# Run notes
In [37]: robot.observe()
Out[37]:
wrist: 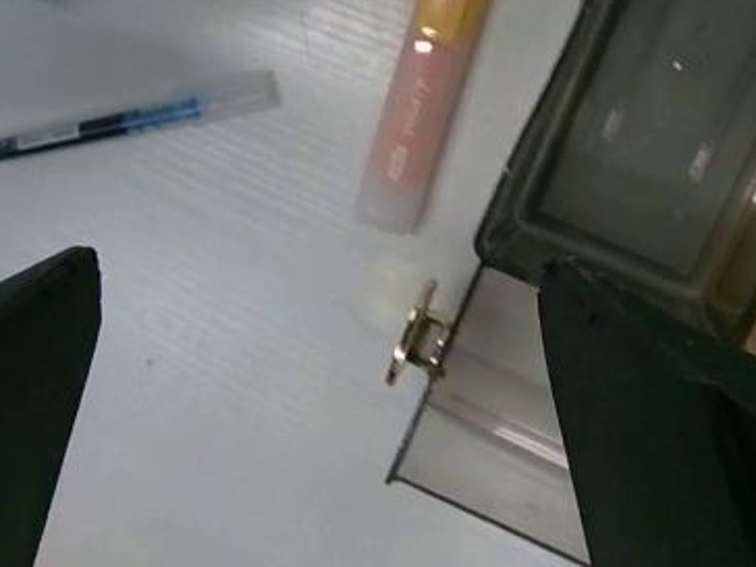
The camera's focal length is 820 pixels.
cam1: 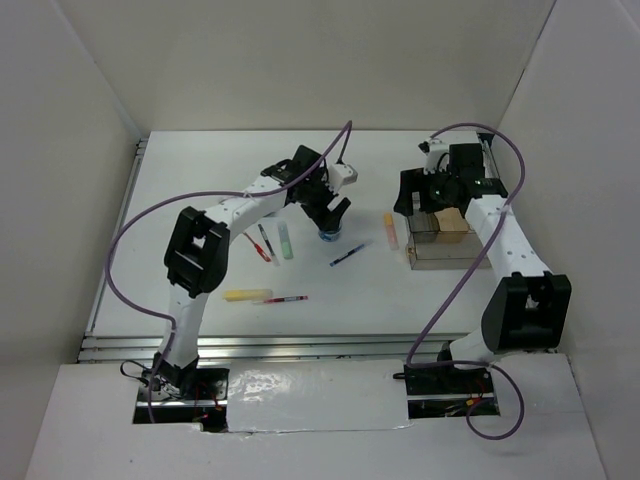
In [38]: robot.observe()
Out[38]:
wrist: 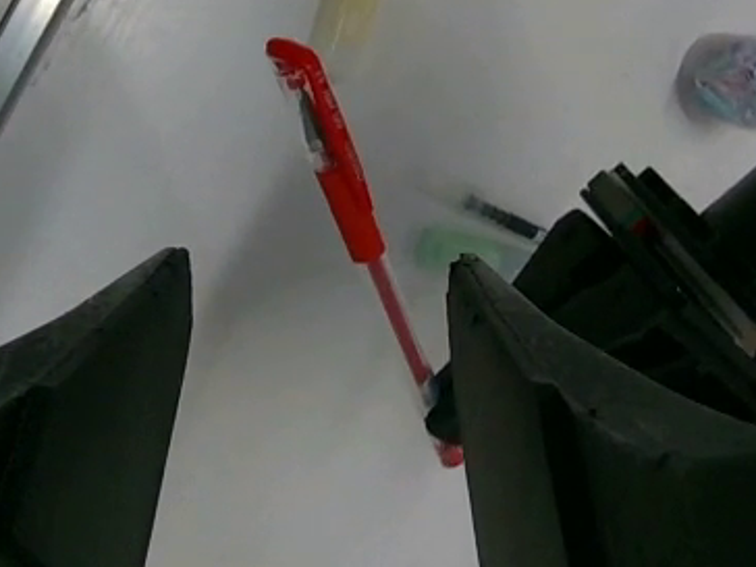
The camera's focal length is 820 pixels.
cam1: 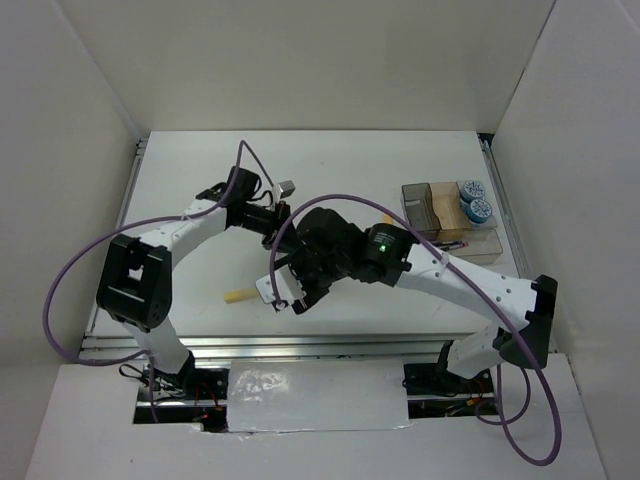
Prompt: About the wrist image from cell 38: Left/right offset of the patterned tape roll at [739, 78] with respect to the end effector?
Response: With respect to the gripper tips, the lateral displacement of the patterned tape roll at [739, 78] is 23.5 cm to the right.

